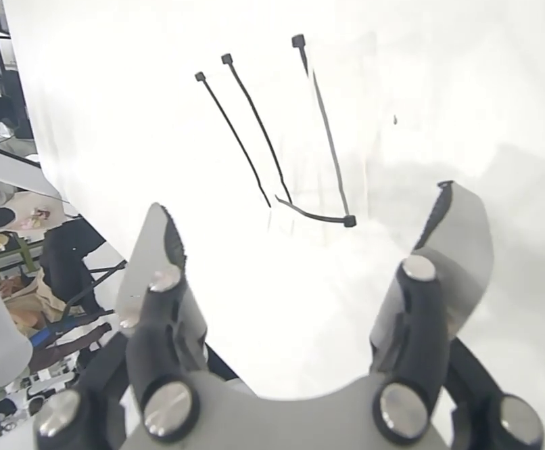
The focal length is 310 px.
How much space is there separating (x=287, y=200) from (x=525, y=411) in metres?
0.163

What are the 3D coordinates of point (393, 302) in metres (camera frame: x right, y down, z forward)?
(0.035, 0.021, 0.083)

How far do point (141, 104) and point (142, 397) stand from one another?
329mm

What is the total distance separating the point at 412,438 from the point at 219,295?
29.6 cm

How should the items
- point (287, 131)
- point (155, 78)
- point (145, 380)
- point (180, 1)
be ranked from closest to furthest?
1. point (145, 380)
2. point (287, 131)
3. point (180, 1)
4. point (155, 78)

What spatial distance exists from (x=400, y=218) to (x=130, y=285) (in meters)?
0.123

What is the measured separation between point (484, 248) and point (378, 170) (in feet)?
0.258

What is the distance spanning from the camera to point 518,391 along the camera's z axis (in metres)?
0.137

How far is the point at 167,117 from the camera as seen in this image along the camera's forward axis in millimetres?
301

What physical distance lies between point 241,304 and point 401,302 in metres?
0.244

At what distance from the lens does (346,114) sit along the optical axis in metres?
0.154

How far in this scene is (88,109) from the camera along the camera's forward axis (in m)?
0.447

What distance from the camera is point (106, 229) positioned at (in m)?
0.570

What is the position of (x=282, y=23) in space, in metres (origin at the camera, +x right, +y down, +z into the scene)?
(0.007, -0.117, 0.164)

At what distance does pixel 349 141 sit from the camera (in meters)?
0.158

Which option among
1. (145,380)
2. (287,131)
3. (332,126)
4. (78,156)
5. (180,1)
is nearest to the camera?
(145,380)

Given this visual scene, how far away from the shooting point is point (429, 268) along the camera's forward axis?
8.0 centimetres

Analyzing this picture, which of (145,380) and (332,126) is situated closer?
(145,380)

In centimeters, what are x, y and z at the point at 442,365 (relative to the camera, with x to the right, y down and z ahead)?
(3.9, 3.1, 6.7)

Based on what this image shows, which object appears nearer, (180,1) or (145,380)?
(145,380)

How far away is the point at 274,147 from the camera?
0.665 feet

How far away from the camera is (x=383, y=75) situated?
0.131 meters
